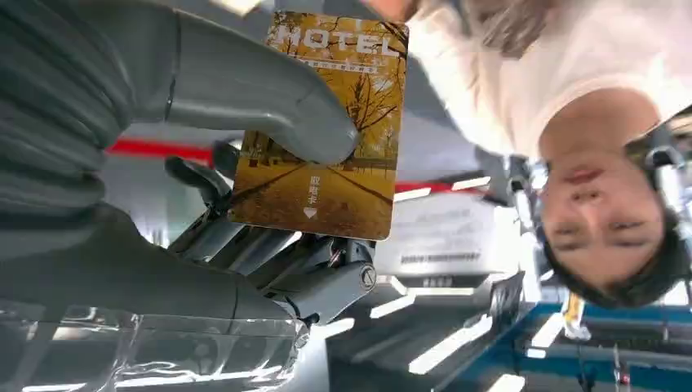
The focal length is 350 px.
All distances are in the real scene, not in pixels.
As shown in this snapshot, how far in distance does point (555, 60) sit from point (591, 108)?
9.7 centimetres

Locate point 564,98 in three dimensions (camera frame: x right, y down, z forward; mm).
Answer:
(350, -161, 562)

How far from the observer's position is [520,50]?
0.604m

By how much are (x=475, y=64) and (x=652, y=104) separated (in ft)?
0.897

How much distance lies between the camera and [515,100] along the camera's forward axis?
62.1cm

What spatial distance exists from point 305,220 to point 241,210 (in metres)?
0.023

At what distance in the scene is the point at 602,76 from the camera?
536 mm

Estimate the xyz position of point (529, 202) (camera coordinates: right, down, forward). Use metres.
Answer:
(0.927, 0.021, 1.780)

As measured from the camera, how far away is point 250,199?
122mm

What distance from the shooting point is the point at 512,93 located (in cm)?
62.3

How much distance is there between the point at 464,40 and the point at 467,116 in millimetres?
136

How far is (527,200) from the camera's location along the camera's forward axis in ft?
5.839

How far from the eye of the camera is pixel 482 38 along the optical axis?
63.1cm

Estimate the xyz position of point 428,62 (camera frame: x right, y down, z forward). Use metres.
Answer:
(0.149, -0.245, 0.634)

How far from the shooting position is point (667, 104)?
21.07 inches

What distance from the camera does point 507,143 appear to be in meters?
0.673

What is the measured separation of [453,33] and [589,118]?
256 mm

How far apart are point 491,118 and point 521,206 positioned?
132.1 cm
